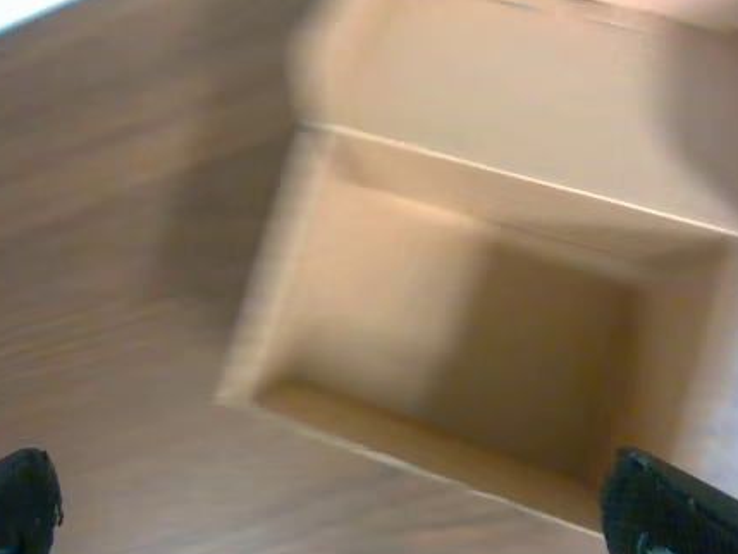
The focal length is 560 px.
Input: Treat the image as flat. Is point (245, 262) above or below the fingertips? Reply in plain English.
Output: Point (245, 262) appears above the fingertips in the image.
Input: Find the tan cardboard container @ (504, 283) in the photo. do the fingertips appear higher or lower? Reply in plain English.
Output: In the photo, the fingertips appear lower than the tan cardboard container @ (504, 283).
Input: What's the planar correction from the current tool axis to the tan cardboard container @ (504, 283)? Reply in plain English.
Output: It's 0.101 m right and 0.077 m down.
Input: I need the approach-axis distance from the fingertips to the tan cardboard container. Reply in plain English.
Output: The tan cardboard container: 0.229 m.
